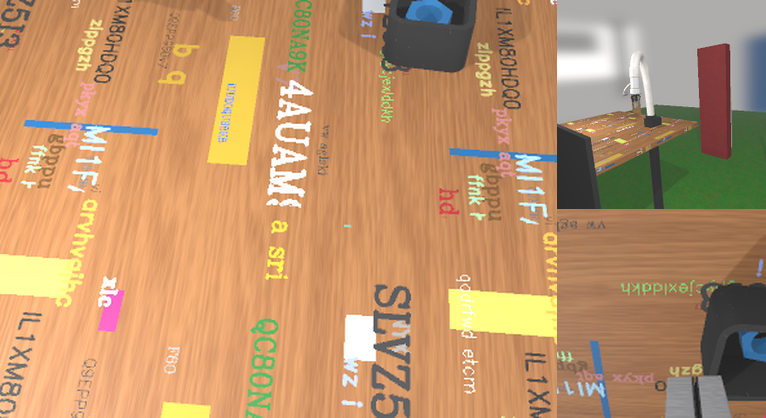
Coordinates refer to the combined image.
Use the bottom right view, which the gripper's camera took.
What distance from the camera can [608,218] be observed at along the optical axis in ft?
0.70

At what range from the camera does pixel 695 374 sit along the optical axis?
29.6 centimetres

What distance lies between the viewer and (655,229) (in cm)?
21.7

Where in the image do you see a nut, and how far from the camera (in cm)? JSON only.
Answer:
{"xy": [762, 346], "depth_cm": 25.8}

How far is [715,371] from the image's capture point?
0.22 metres

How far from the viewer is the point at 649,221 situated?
8.42 inches
